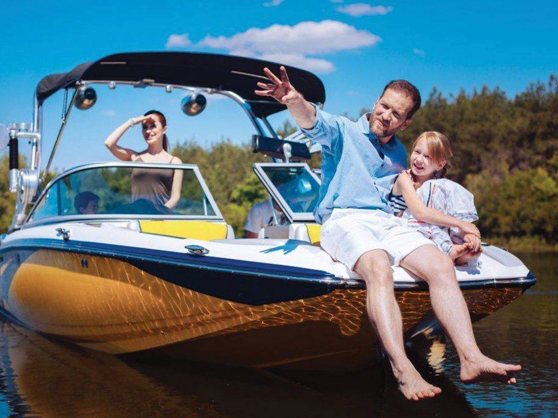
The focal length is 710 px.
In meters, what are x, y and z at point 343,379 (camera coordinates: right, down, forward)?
(0.41, 1.08, 4.51)

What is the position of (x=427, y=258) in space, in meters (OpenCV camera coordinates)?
(0.73, 0.24, 3.51)

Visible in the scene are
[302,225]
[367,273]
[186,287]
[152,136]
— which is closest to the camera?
[367,273]

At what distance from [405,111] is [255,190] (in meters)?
27.3

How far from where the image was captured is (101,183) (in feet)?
19.2

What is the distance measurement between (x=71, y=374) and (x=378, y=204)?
2.40 meters

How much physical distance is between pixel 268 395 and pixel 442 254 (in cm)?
135

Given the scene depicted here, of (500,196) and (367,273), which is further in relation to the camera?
(500,196)

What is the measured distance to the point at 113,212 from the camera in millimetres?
5774

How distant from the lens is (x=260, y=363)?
177 inches

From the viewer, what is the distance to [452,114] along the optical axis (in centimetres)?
4598

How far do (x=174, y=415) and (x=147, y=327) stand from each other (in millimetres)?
1015

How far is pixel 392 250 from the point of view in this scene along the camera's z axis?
3600mm

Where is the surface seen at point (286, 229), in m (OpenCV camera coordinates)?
(0.06, 0.16, 5.47)

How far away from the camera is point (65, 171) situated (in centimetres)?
592

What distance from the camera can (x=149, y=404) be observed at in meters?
3.92

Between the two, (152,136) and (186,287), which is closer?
(186,287)

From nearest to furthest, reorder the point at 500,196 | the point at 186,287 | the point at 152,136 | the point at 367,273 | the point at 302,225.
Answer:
the point at 367,273
the point at 186,287
the point at 302,225
the point at 152,136
the point at 500,196

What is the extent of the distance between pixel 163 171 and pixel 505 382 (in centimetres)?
370

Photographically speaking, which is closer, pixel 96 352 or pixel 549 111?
pixel 96 352

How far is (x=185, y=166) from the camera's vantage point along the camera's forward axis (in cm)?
617

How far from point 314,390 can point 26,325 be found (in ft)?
11.2

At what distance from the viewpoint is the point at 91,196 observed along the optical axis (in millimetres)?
5803
